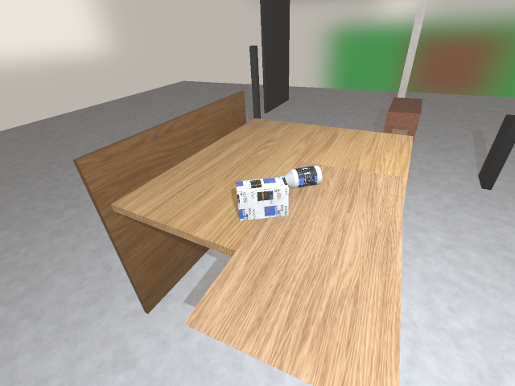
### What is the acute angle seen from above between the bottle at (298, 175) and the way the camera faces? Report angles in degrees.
79

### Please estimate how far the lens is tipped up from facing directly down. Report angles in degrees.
57

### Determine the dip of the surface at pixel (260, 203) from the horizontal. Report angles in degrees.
90

